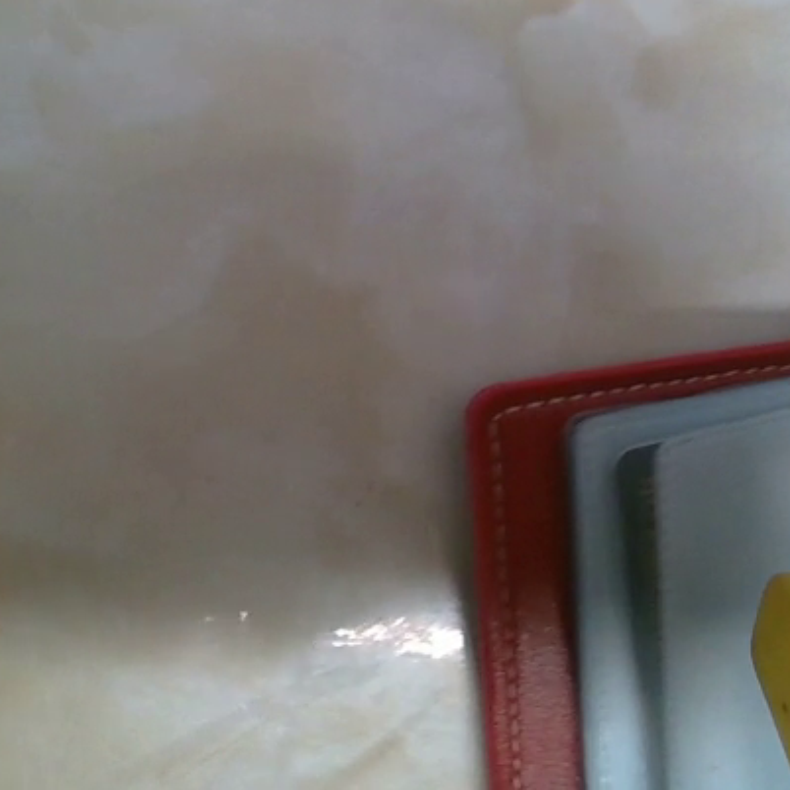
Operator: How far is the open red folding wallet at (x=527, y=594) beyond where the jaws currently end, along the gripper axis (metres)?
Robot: 0.010 metres
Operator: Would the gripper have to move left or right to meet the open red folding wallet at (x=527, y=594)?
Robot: Right
